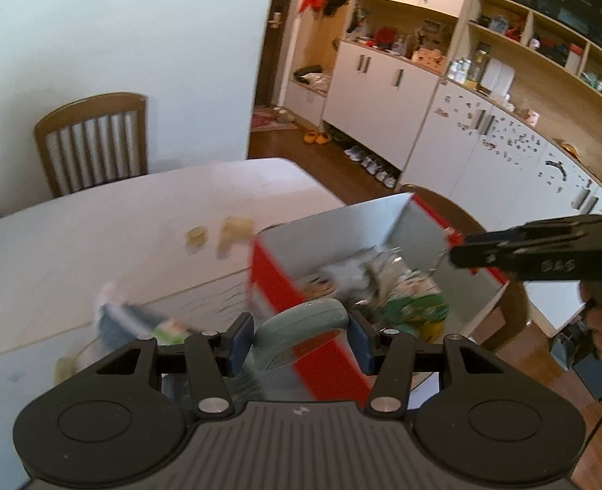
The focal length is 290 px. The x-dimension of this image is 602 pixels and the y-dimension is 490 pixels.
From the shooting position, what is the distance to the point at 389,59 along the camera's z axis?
5.805ft

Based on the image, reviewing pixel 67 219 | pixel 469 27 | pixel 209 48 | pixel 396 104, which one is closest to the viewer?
pixel 67 219

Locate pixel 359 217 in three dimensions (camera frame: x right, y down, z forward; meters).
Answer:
(0.078, -0.037, 0.386)

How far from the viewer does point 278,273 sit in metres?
0.266

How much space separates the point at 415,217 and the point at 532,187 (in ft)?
4.839

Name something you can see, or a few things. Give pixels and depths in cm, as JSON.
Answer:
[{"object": "green packet", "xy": [414, 306], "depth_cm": 32.2}]

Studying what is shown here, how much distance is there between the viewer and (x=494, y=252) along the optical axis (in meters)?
0.161

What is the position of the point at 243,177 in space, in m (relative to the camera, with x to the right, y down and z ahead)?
(-0.113, -0.132, 0.556)

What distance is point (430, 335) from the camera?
0.338 metres

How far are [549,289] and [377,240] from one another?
1.735 meters

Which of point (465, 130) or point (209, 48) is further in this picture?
point (465, 130)

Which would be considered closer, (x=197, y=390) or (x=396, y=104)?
(x=197, y=390)

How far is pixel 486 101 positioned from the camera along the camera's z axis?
1.351 meters

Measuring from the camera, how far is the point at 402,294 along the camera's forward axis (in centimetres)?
33.7

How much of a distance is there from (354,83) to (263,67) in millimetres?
1079

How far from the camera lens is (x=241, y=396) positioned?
270mm

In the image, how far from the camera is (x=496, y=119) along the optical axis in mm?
1343

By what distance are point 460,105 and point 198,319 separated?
1.887 metres
